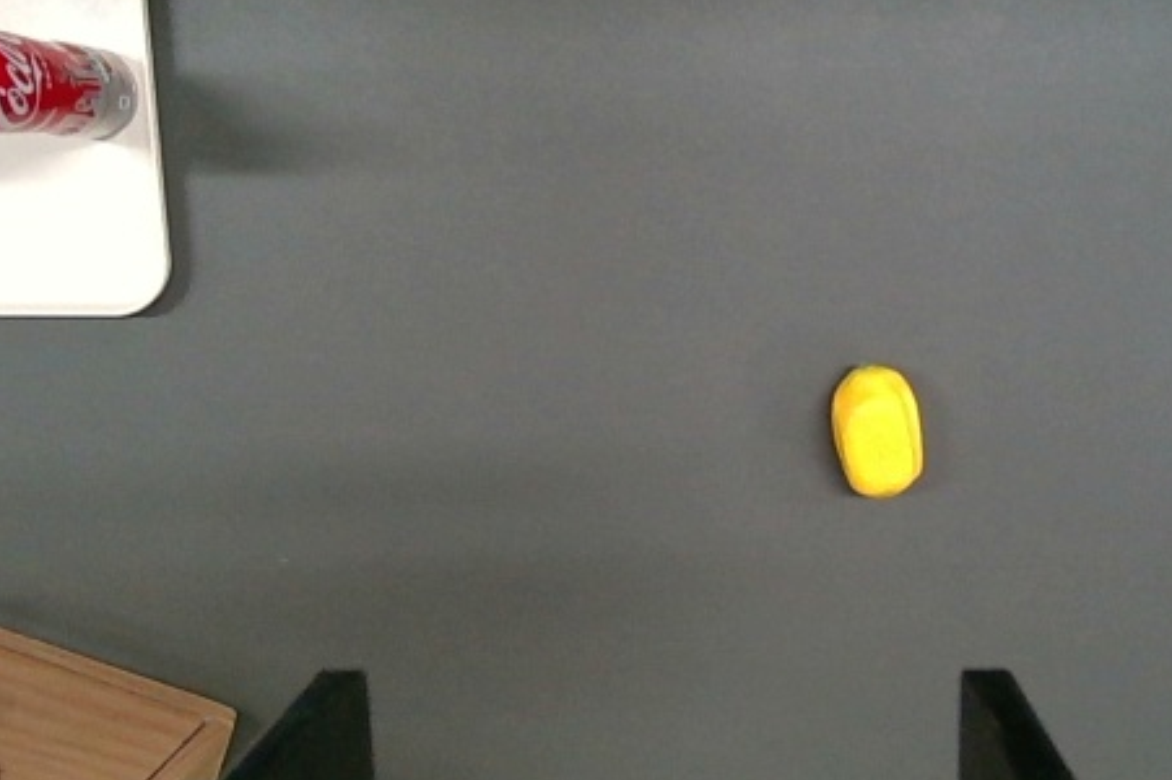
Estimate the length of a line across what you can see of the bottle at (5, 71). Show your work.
True size ≈ 4.7 cm
Edge pixels: (0, 132), (8, 36)
Apparent size = √((8 − 0)² + (132 − 36)²) = 96 px
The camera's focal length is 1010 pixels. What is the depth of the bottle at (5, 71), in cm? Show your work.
Depth = focal length × true size / apparent size = 1010 × 4.7 / 96 = 49.4 cm
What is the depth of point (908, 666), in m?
0.65
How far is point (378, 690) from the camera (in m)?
0.65
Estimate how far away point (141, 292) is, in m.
0.60
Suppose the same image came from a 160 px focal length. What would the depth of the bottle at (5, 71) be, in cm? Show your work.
Depth = focal length × true size / apparent size = 160 × 4.7 / 96 = 7.8 cm
